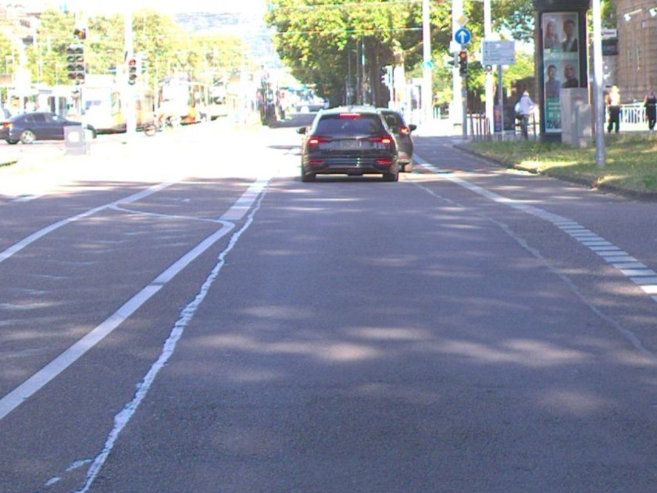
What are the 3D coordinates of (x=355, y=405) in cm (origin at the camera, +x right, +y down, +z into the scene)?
(13, 77, 1316)

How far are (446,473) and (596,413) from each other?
6.62 ft

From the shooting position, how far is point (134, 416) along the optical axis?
12736 millimetres

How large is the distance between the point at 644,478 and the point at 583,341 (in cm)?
531

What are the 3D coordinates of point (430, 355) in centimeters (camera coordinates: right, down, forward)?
(59, 63, 1552)

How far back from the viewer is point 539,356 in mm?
15537

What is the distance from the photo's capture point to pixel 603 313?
58.9 feet

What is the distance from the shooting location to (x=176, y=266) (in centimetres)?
2250

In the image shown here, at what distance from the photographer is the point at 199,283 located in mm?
20720

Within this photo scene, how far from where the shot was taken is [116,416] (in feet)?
41.8

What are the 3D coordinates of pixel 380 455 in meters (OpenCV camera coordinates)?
(0.23, 0.90, 11.64)

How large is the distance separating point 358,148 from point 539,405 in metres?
37.8

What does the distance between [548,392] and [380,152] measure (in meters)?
37.5

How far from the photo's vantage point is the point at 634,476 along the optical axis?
433 inches

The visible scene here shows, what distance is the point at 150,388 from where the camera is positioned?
14.0 metres

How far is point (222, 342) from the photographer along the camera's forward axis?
16283mm

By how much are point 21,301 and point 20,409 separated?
6257 mm

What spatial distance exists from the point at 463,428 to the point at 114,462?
194cm
